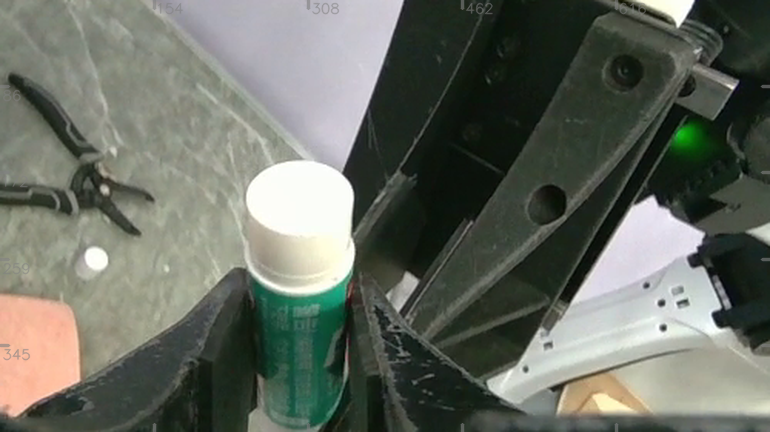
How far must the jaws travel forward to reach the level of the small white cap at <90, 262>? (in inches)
8.5 inches
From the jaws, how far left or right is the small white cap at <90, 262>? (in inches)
Left 7.4 inches
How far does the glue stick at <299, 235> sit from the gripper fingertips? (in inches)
1.8 inches
